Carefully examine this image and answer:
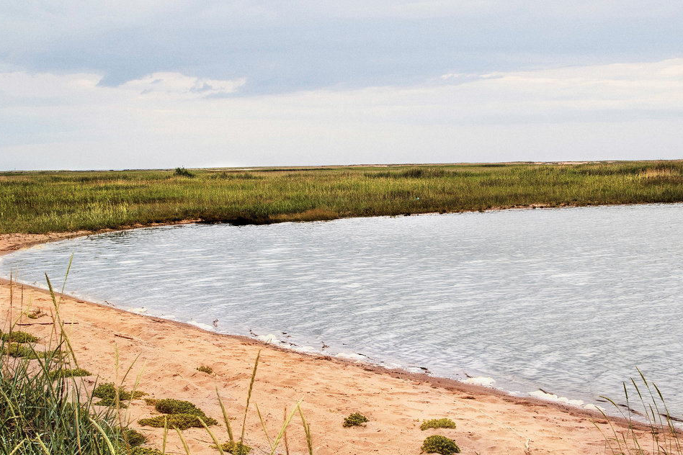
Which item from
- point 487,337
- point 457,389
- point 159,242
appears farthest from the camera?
point 159,242

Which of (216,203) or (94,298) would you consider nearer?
(94,298)

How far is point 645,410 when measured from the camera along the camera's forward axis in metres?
7.18

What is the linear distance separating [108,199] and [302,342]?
96.5 ft

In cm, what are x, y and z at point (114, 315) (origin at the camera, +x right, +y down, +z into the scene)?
(-456, 177, 1222)

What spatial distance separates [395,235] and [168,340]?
16.2m

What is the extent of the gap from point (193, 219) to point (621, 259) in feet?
72.9

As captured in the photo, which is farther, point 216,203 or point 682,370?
point 216,203

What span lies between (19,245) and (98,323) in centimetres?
1519

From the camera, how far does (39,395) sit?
15.2ft

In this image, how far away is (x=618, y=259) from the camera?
18857mm

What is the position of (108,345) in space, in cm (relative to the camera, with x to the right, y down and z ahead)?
(-374, 189, 978)

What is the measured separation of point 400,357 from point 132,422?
479cm

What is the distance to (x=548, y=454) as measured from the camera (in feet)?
19.8

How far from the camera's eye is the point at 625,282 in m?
15.4

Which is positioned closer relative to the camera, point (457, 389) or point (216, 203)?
point (457, 389)

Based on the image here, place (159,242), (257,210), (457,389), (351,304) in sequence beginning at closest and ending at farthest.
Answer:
(457,389) < (351,304) < (159,242) < (257,210)

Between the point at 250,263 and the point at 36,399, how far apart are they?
1507 centimetres

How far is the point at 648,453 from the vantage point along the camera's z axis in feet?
19.2

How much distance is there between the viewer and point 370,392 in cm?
813

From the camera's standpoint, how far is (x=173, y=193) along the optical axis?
130 ft

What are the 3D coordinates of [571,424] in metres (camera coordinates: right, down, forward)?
(2.72, 2.33, 6.97)

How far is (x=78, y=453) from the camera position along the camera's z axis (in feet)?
11.1
